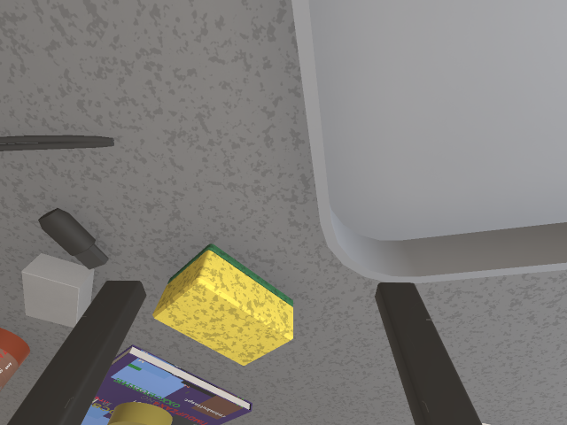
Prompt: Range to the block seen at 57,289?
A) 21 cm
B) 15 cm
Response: A)

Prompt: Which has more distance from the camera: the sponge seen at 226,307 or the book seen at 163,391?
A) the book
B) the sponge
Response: A)

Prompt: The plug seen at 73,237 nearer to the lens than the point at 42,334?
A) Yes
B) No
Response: A)

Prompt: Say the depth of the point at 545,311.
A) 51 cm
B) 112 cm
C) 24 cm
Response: C)

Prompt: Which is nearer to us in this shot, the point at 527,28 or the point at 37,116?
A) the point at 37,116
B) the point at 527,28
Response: B)

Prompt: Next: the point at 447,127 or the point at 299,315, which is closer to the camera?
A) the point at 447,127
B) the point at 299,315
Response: A)

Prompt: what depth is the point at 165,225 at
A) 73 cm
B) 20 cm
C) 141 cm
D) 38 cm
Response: B)

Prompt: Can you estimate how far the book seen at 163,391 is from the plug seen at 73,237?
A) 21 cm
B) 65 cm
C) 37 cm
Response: A)

